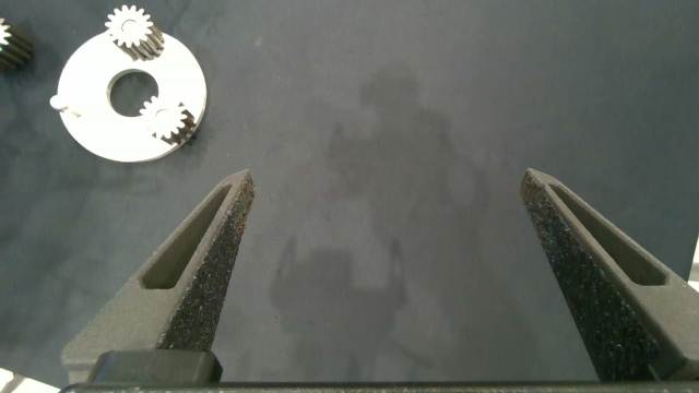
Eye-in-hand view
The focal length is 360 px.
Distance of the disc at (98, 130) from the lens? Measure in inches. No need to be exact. 13 in
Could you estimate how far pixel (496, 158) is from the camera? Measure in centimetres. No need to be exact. 37 cm
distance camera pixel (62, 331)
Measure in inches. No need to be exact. 13 in
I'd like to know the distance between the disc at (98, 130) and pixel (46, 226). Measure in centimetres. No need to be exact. 10 cm
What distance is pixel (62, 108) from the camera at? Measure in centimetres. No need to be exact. 32 cm
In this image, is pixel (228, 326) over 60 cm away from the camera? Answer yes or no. no
